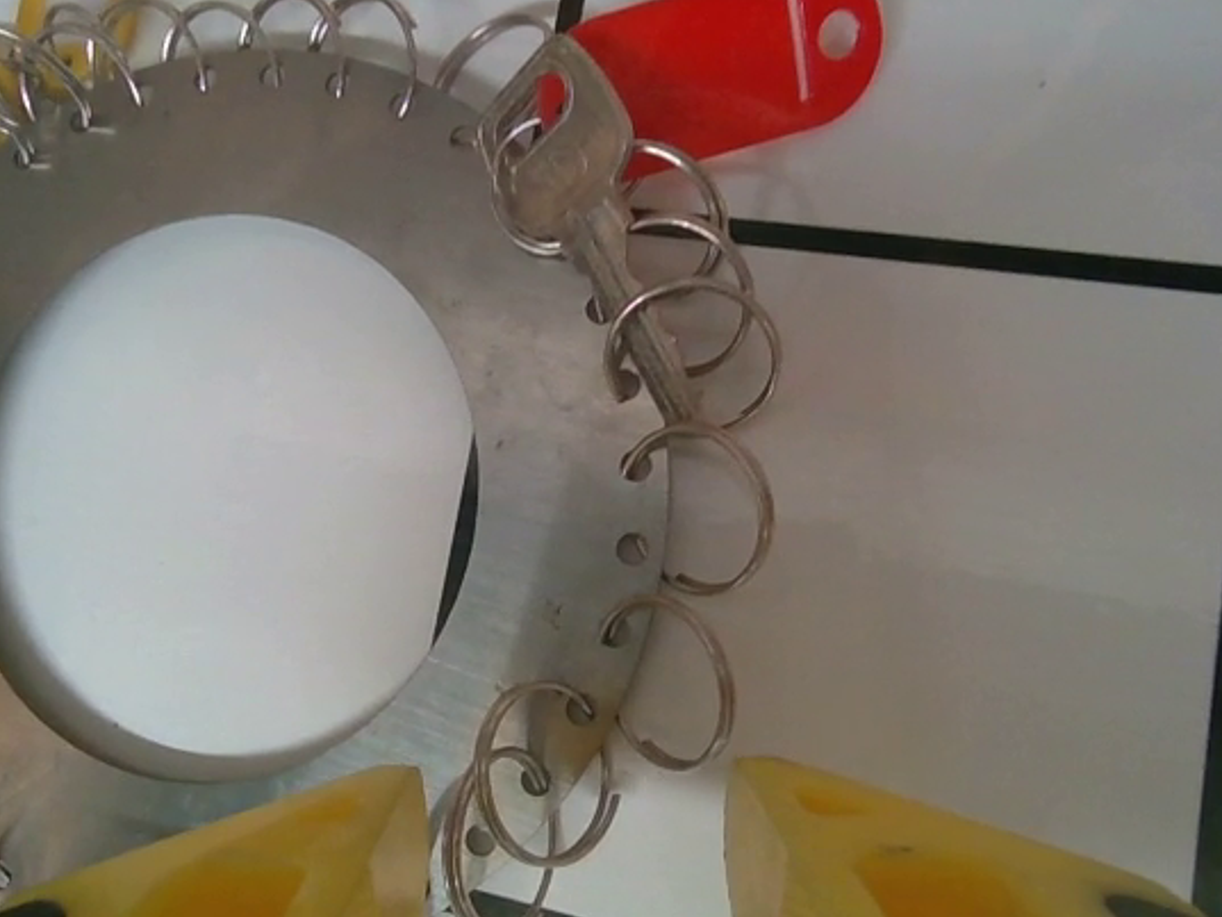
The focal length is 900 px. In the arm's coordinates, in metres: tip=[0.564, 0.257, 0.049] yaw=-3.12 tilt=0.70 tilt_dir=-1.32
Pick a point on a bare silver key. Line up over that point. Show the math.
Bare silver key: pixel (558, 192)
Spot straight below the gripper: (615, 774)
Offset right in the image ≈ -0.004 m
Offset up in the image ≈ 0.083 m
Image right, in the arm's axes = (cos(yaw), sin(yaw)) = (cos(-3.12), sin(-3.12)) = (-1.000, -0.022)
Image up, in the arm's axes = (-sin(yaw), cos(yaw)) = (0.022, -1.000)
Move = offset right × image right + offset up × image up = -0.004 × (-1.000, -0.022) + 0.083 × (0.022, -1.000) = (0.006, -0.083) m
Goal = tip + move = (0.564, 0.257) + (0.006, -0.083) = (0.570, 0.174) m
Distance to move = √(0.006² + (-0.083)²) = 0.083 m
Lined up before the move (within 0.02 m)? 0.083 ≥ 0.02, so no
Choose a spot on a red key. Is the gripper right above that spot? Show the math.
Red key: pixel (749, 58)
Spot straight below the gripper: (615, 774)
Offset right in the image ≈ 0.024 m
Offset up in the image ≈ 0.098 m
Image right, in the arm's axes = (cos(yaw), sin(yaw)) = (cos(-3.12), sin(-3.12)) = (-1.000, -0.022)
Image up, in the arm's axes = (-sin(yaw), cos(yaw)) = (0.022, -1.000)
Move = offset right × image right + offset up × image up = 0.024 × (-1.000, -0.022) + 0.098 × (0.022, -1.000) = (-0.022, -0.099) m
Goal = tip + move = (0.564, 0.257) + (-0.022, -0.099) = (0.542, 0.158) m
Distance to move = √((-0.022)² + (-0.099)²) = 0.101 m
Lined up (within 0.02 m)? 0.101 ≥ 0.02, so no
